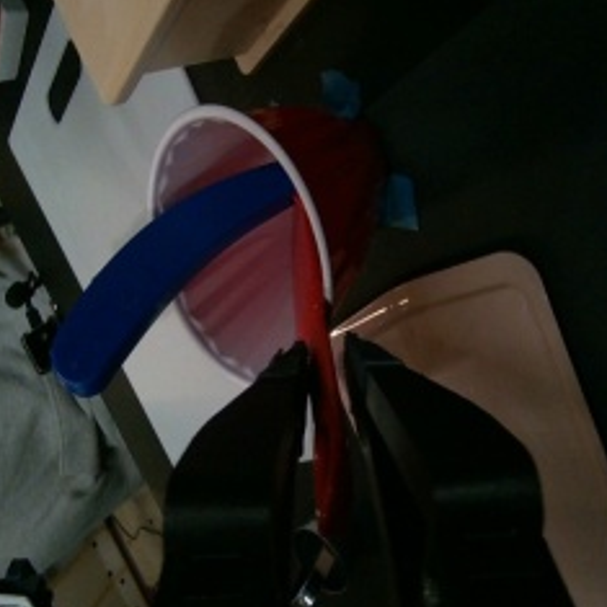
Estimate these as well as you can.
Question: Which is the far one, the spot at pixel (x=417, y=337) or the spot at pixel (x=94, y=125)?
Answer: The spot at pixel (x=94, y=125).

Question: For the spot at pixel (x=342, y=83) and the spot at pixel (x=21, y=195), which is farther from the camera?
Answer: The spot at pixel (x=21, y=195).

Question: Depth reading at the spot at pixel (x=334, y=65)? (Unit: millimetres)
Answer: 234 millimetres.

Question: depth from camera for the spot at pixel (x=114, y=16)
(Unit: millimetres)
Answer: 162 millimetres.

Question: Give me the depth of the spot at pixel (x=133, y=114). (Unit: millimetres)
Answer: 314 millimetres.

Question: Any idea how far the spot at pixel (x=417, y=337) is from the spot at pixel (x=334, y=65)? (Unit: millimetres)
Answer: 131 millimetres.

